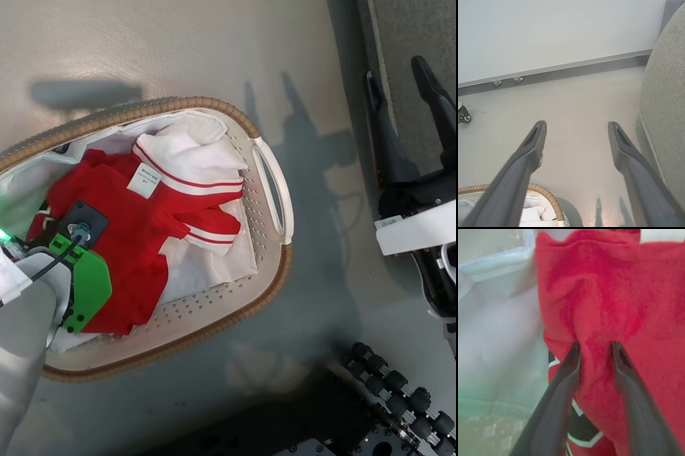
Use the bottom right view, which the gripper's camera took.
Measured from the camera, point (481,252) is 18.1cm away.
The estimated depth of point (472,241) from the camera is 17.9cm.
A string stretched from point (539,363) to point (481,252) would measure 15.3cm.
The camera is separated from point (503,375) by 10.9cm.
Measured in 3D, the distance from point (472,241) to point (493,241) is 2.4cm.
From the look of it, point (533,352) is 11.9cm from the camera.
From the lens, point (539,363) is about 12.4cm away.
